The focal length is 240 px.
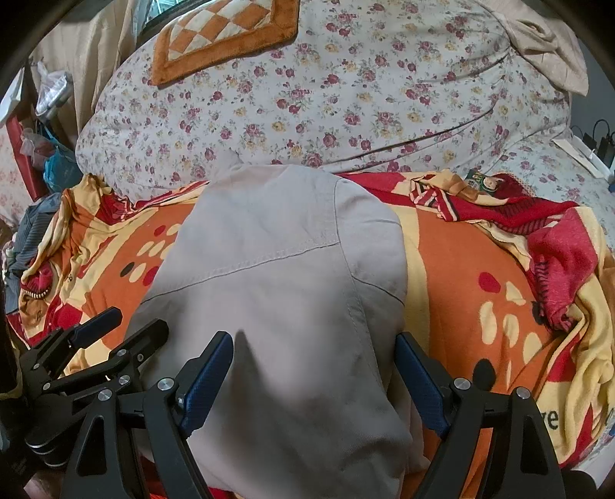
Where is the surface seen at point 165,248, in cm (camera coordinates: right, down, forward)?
(-22.5, -3.7, 32.0)

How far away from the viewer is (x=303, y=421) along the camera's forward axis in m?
0.09

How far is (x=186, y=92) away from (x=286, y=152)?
1.077 ft

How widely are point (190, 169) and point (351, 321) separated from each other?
52.4cm

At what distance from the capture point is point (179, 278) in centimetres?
17.0

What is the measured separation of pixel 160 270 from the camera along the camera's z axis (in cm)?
18.5

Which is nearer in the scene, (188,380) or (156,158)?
(188,380)

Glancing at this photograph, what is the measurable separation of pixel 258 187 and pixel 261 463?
0.22m

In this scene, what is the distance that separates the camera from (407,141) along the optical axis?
0.36m

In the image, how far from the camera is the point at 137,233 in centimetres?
38.5

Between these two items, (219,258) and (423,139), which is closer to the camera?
(219,258)

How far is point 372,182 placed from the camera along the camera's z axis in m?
0.38

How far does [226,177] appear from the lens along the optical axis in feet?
0.79

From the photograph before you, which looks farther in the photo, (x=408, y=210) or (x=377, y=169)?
(x=377, y=169)

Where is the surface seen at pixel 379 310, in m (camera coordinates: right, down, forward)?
(0.035, 0.019, 0.114)

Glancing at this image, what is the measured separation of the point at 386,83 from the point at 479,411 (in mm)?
513

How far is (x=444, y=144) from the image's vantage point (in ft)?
1.13

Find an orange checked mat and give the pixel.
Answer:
[219,34]
